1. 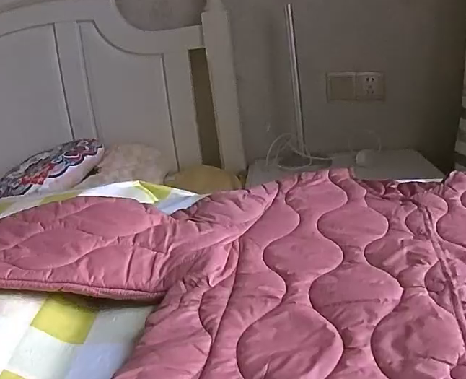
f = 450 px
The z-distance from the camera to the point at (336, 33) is 1.25 m.
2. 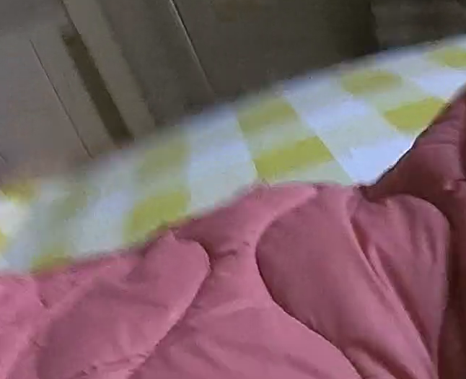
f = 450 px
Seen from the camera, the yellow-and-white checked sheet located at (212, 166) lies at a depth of 0.41 m.
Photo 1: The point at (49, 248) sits 0.42 m from the camera.
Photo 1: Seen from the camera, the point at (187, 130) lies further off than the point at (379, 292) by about 1.03 m.
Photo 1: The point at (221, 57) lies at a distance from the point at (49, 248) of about 0.96 m.
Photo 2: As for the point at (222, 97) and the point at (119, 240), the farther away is the point at (222, 97).
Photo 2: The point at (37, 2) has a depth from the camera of 1.10 m.
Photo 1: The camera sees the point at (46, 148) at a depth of 1.41 m.
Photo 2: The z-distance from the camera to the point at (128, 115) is 1.24 m.
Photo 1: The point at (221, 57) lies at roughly 1.27 m from the camera.
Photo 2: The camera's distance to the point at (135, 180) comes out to 0.46 m.
